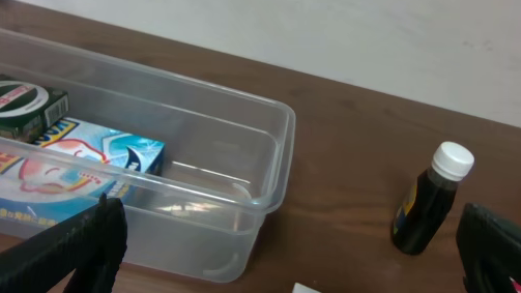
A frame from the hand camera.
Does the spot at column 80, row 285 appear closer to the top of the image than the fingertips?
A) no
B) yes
A) no
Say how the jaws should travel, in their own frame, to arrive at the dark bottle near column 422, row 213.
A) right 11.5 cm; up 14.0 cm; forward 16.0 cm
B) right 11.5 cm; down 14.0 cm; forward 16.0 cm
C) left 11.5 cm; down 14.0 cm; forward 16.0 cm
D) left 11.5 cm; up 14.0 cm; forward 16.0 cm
B) right 11.5 cm; down 14.0 cm; forward 16.0 cm
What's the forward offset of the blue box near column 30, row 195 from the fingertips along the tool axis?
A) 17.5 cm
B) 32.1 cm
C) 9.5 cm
C) 9.5 cm
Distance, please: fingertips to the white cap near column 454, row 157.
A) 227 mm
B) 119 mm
A) 227 mm
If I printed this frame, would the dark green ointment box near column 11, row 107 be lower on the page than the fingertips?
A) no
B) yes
A) no
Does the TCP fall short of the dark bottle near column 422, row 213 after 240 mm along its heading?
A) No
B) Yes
A) No
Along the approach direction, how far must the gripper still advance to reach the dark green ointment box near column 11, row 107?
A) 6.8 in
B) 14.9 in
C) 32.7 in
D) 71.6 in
A) 6.8 in
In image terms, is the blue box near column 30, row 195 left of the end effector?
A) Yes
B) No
A) Yes
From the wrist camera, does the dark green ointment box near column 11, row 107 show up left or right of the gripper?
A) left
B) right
A) left
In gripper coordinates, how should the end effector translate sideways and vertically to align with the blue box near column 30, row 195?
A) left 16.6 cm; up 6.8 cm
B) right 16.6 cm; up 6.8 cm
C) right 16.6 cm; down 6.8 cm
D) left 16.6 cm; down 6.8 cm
D) left 16.6 cm; down 6.8 cm
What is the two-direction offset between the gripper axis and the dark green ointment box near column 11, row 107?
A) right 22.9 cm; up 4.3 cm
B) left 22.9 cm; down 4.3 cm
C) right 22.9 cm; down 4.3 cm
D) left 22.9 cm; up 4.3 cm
B) left 22.9 cm; down 4.3 cm
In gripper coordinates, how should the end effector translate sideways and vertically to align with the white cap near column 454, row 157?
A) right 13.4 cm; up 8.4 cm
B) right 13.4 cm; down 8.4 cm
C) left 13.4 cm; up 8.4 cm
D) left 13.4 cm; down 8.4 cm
B) right 13.4 cm; down 8.4 cm
